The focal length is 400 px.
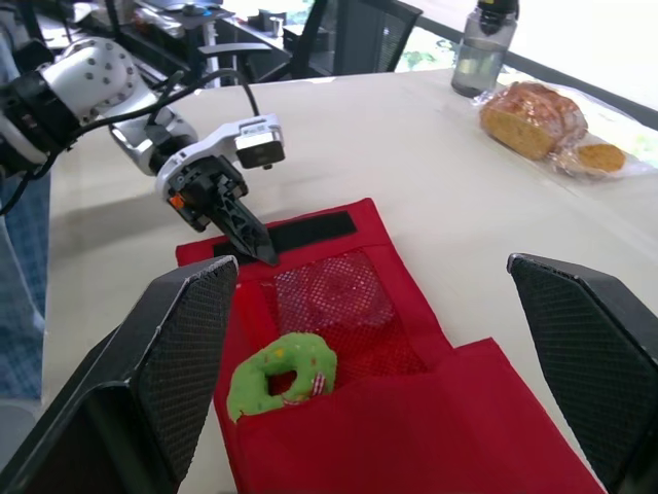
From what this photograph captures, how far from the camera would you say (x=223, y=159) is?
0.344 meters

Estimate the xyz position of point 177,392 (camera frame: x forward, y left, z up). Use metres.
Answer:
(0.067, 0.026, -0.024)

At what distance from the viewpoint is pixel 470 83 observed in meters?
0.700

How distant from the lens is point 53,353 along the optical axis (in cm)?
29.7

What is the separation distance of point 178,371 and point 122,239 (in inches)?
14.17

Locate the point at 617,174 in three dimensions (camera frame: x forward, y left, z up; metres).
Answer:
(0.516, -0.374, 0.096)

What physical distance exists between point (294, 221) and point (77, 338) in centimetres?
20.3

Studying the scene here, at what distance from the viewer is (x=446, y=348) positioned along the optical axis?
0.294m

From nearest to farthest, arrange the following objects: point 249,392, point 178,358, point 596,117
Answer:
1. point 178,358
2. point 249,392
3. point 596,117

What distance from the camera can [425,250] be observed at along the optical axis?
1.273 ft

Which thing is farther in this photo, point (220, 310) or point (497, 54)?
point (497, 54)

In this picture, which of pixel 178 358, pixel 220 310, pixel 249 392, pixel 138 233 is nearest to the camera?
pixel 178 358

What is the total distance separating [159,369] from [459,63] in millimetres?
775

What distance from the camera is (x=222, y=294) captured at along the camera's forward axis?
0.092 m

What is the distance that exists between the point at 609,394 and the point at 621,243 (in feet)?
1.516

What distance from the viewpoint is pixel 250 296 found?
31.7 cm

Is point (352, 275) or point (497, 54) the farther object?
point (497, 54)

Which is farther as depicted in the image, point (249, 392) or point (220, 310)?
point (249, 392)

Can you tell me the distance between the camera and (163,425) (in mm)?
62

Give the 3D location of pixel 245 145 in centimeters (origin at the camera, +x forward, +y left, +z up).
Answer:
(32.9, 7.1, 8.4)

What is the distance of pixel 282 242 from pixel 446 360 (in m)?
0.172

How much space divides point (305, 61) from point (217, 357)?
120.3cm

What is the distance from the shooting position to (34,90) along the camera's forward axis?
31.7 centimetres
